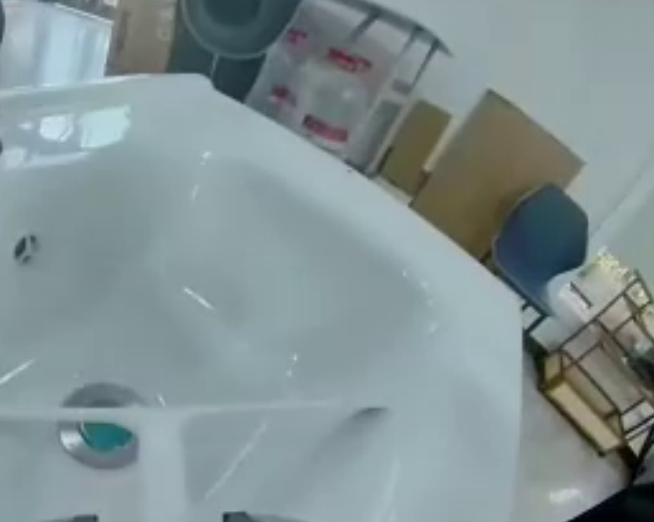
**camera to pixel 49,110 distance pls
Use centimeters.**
around 22.1 cm

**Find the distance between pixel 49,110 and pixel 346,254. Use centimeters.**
around 25.2 cm

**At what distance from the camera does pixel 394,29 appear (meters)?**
around 1.706 m

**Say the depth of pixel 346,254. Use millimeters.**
around 325 mm

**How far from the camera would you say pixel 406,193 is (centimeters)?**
around 237.9 cm

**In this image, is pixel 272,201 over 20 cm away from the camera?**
yes

